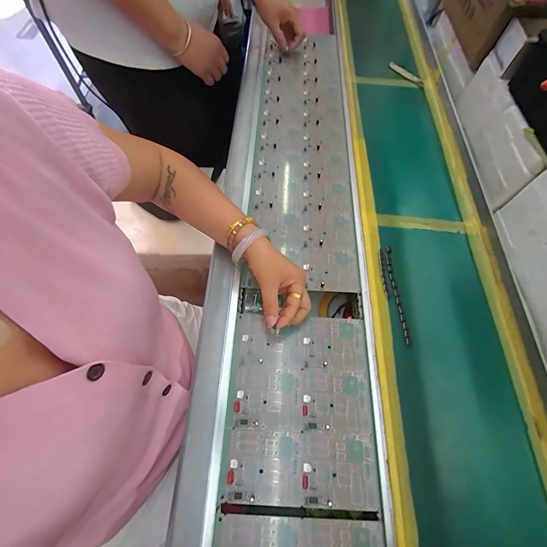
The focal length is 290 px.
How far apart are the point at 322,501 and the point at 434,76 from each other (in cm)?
81.0

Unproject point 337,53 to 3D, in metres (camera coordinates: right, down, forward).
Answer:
(0.160, -0.553, 0.727)

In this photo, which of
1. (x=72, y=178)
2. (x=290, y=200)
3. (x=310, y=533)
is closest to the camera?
(x=72, y=178)

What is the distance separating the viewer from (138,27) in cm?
52.3

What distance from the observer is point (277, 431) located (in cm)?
35.1

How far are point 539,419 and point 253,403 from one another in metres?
0.346

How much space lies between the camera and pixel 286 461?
337mm

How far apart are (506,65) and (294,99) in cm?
39.1

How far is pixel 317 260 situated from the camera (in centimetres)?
45.5

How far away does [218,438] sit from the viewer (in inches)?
13.54

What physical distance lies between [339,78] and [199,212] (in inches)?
21.17

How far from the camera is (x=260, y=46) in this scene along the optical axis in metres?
0.718

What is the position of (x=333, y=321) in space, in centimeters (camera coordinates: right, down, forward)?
(8.6, 6.9, 41.3)

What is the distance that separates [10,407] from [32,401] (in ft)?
0.042

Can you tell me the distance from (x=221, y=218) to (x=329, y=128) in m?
0.353

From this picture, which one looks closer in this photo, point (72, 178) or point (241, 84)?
point (72, 178)

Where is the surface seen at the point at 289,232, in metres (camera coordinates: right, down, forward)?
(0.026, -0.068, 0.483)

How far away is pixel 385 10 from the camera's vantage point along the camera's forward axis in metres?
0.819

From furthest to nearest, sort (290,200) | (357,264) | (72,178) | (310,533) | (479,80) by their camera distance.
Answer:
(479,80)
(290,200)
(357,264)
(310,533)
(72,178)

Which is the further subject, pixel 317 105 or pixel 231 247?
pixel 317 105

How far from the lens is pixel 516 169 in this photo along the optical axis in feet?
1.610

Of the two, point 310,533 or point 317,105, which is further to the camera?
point 317,105

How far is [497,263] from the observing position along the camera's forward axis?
436mm
